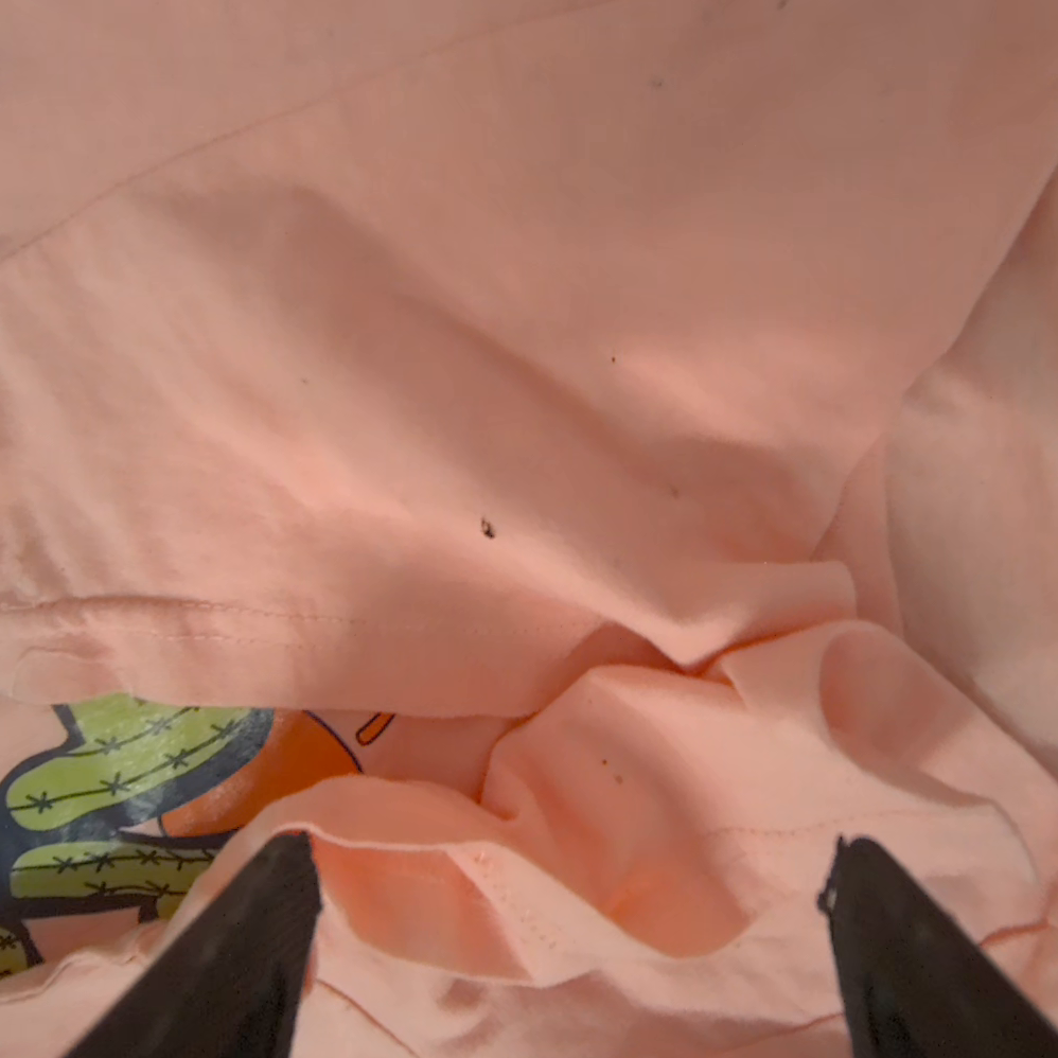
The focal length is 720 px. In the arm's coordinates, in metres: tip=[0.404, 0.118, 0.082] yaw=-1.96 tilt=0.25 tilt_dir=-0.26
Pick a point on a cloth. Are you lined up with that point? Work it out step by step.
Cloth: at (473, 267)
Where the gripper would land: (567, 626)
Error right in the picture ≈ -0.020 m
Error up in the picture ≈ 0.074 m
Picture right, in the arm's axes = (cos(yaw), sin(yaw)) = (cos(-1.96), sin(-1.96)) = (-0.379, -0.925)
Picture up, in the arm's axes = (-sin(yaw), cos(yaw)) = (0.925, -0.379)
Move = error right × picture right + error up × picture up = -0.020 × (-0.379, -0.925) + 0.074 × (0.925, -0.379) = (0.076, -0.010) m
Goal = tip + move = (0.404, 0.118) + (0.076, -0.010) = (0.480, 0.108) m
Distance to move = √(0.076² + (-0.010)²) = 0.077 m
Lined up (within 0.02 m)? 0.077 ≥ 0.02, so no
